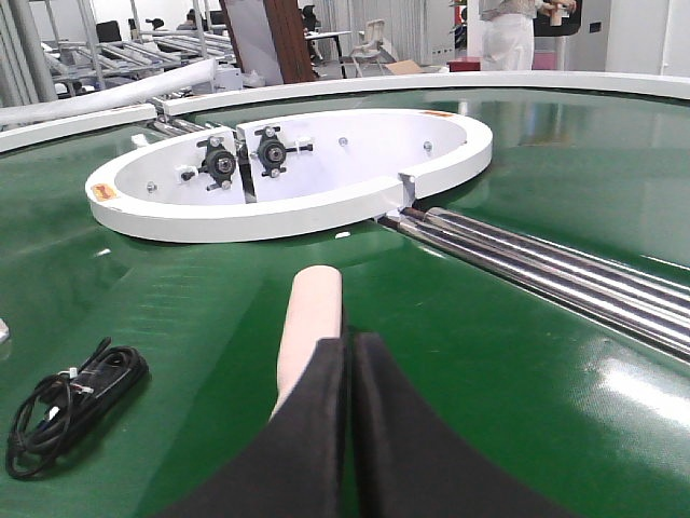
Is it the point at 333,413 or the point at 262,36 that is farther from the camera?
the point at 262,36

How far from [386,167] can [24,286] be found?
0.71 metres

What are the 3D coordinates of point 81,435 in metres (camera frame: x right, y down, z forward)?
(-0.176, 0.128, 0.357)

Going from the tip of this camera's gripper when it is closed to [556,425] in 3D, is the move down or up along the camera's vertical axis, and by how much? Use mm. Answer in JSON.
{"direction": "down", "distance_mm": 81}

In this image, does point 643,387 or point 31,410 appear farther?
point 31,410

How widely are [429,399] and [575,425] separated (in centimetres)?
8.9

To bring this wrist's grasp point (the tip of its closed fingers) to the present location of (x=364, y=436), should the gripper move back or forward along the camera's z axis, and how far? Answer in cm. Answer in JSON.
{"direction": "back", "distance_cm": 2.6}

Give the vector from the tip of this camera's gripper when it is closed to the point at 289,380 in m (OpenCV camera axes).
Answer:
(-0.032, 0.048, 0.179)

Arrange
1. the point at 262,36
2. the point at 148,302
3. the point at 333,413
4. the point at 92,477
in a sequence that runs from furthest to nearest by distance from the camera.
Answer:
the point at 262,36 > the point at 148,302 > the point at 92,477 > the point at 333,413

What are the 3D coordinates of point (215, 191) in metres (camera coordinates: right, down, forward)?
(-0.261, -0.100, 1.063)

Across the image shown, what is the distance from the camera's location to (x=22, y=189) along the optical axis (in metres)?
0.93

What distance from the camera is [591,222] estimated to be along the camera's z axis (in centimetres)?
59.7

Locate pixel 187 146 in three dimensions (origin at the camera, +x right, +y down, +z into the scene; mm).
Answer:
(-301, -181, 1010)

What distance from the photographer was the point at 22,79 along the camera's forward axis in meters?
2.21

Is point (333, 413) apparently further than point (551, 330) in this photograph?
No

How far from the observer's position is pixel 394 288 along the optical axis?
1.637 ft

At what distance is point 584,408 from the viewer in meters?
0.34

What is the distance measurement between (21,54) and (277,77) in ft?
3.52

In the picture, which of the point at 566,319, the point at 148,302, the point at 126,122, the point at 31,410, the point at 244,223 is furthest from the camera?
the point at 126,122

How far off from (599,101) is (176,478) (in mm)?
1163

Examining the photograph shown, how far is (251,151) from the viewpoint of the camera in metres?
1.10

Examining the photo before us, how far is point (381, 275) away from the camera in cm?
52.6

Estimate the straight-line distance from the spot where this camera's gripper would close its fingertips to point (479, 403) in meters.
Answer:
0.26

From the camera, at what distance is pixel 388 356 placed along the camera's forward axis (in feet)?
0.35

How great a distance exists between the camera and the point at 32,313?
517 mm

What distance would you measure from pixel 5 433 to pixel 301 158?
0.84 m

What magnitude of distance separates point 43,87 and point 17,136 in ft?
4.01
